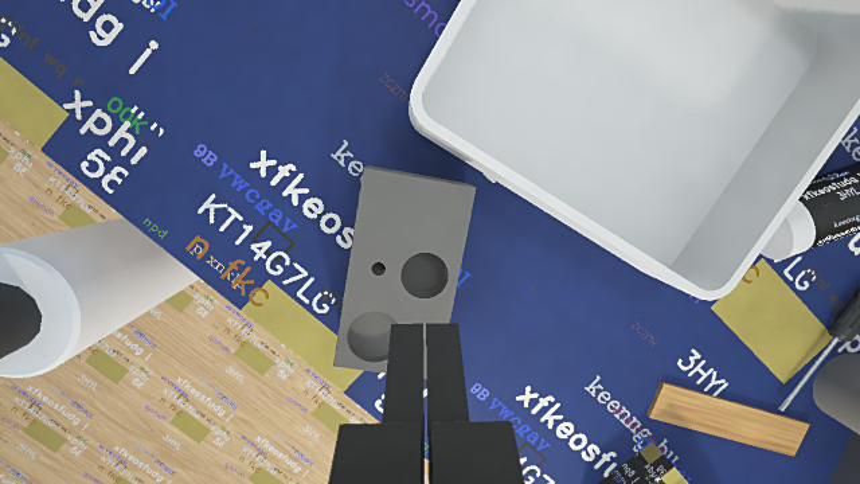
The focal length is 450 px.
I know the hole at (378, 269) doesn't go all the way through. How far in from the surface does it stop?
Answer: Approximately 1.3 centimetres
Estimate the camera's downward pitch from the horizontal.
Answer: Approximately 79°
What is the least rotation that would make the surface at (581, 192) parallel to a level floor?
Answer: Approximately 0°
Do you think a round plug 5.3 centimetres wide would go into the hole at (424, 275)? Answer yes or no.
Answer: No
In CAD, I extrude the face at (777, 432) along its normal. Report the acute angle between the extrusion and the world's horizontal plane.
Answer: Approximately 90°
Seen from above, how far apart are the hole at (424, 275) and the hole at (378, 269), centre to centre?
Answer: Approximately 2.8 centimetres
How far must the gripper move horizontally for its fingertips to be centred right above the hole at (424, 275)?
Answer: Approximately 0.6 centimetres
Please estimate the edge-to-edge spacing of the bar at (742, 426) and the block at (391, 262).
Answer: Approximately 18.2 centimetres
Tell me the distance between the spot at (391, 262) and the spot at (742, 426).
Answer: Approximately 32.1 centimetres
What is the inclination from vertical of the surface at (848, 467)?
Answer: Approximately 0°
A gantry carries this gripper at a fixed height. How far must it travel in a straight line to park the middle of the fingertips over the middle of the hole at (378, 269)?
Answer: Approximately 2.2 centimetres
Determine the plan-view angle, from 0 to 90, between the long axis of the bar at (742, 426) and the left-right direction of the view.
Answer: Approximately 18°
